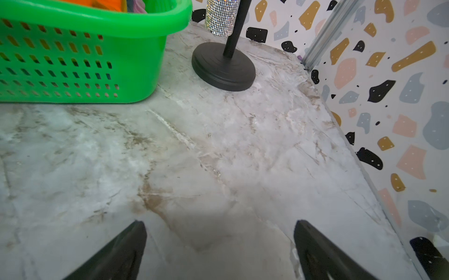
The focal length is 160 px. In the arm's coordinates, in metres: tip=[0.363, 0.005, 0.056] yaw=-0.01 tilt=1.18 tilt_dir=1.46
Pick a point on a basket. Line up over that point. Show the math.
Basket: at (78, 54)
Spot straight below the gripper: (208, 241)
Error right in the picture ≈ -0.115 m
Error up in the picture ≈ 0.093 m
Picture right, in the arm's axes = (cos(yaw), sin(yaw)) = (cos(-0.01), sin(-0.01)) = (1.000, -0.010)
Picture up, in the arm's axes = (-sin(yaw), cos(yaw)) = (0.010, 1.000)
Move = error right * picture right + error up * picture up = -0.115 * (1.000, -0.010) + 0.093 * (0.010, 1.000) = (-0.114, 0.094) m
Target = tip + move = (0.363, 0.005) + (-0.114, 0.094) = (0.249, 0.099) m
Distance to move = sqrt((-0.114)^2 + 0.094^2) = 0.148 m
Lined up already (within 0.02 m)? 0.148 >= 0.02, so no
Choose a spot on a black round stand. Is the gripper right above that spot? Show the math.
Black round stand: at (222, 65)
Spot straight below the gripper: (208, 241)
Error right in the picture ≈ 0.002 m
Error up in the picture ≈ 0.218 m
Picture right, in the arm's axes = (cos(yaw), sin(yaw)) = (cos(-0.01), sin(-0.01)) = (1.000, -0.010)
Picture up, in the arm's axes = (-sin(yaw), cos(yaw)) = (0.010, 1.000)
Move = error right * picture right + error up * picture up = 0.002 * (1.000, -0.010) + 0.218 * (0.010, 1.000) = (0.004, 0.218) m
Target = tip + move = (0.363, 0.005) + (0.004, 0.218) = (0.367, 0.223) m
Distance to move = sqrt(0.004^2 + 0.218^2) = 0.218 m
Lined up (within 0.02 m)? 0.218 >= 0.02, so no
